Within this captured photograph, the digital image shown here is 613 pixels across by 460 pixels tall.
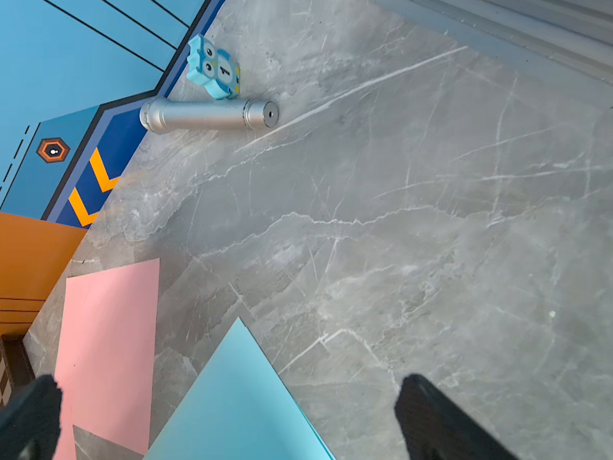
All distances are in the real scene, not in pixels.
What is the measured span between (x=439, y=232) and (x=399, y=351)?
0.08 metres

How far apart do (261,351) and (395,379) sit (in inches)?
4.68

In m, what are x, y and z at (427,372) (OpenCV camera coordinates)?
(0.074, 0.085, 0.259)

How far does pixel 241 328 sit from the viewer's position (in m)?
0.35

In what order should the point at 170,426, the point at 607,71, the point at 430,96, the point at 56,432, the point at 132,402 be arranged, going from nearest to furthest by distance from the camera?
the point at 56,432 < the point at 607,71 < the point at 430,96 < the point at 170,426 < the point at 132,402

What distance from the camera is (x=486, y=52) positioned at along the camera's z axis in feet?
0.89

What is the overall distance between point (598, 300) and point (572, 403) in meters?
0.05

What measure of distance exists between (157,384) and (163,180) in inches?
9.79

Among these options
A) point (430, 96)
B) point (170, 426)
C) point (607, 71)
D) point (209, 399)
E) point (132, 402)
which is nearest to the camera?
point (607, 71)

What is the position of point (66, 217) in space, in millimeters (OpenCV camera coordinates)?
(-435, -18, 553)

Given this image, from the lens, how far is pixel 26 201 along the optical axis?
1.607ft

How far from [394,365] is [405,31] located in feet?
0.81

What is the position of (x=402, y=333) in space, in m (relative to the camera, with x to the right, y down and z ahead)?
(0.063, 0.066, 0.270)

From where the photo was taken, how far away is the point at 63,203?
532 mm

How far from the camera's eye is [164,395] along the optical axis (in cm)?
39.0

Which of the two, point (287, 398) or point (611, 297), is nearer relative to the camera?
point (611, 297)

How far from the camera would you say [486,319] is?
0.25m

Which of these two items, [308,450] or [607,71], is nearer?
[607,71]

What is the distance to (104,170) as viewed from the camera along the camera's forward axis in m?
0.54

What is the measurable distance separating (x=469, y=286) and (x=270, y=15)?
1.122 ft

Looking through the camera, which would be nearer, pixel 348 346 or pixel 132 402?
pixel 348 346

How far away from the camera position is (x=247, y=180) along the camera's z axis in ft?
1.23

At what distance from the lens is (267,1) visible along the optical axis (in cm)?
40.8
